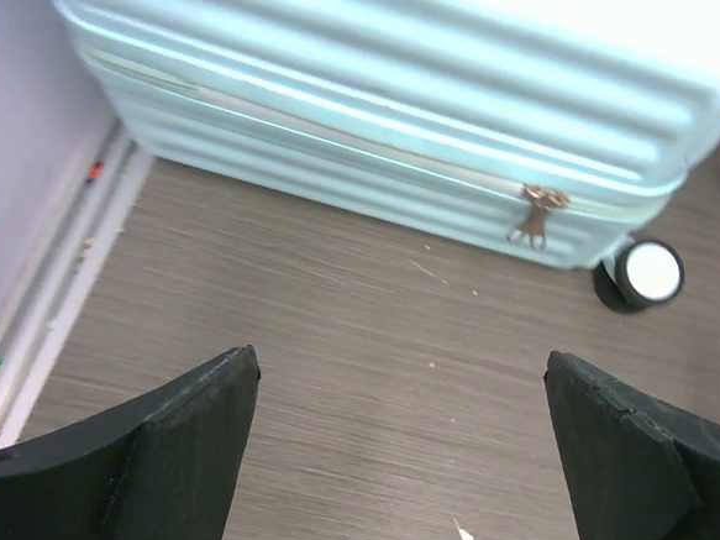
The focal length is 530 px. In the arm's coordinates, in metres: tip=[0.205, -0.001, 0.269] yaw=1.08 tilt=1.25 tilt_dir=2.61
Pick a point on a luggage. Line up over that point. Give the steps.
Luggage: pixel (503, 124)
Going straight down, the gripper lands at: (355, 453)
Gap right in the image ≈ 0.068 m
Gap up in the image ≈ 0.161 m
Image right, in the arm's axes = (cos(yaw), sin(yaw)) = (cos(1.08), sin(1.08)) = (0.471, 0.882)
Image up, in the arm's axes = (-sin(yaw), cos(yaw)) = (-0.882, 0.471)
Move = gap right × image right + gap up × image up = 0.068 × (0.471, 0.882) + 0.161 × (-0.882, 0.471) = (-0.110, 0.136) m
New position = tip + move = (0.205, -0.001) + (-0.110, 0.136) = (0.095, 0.135) m
Distance to move = √((-0.110)² + 0.136²) = 0.175 m
Lined up already (within 0.02 m)? 0.175 ≥ 0.02, so no
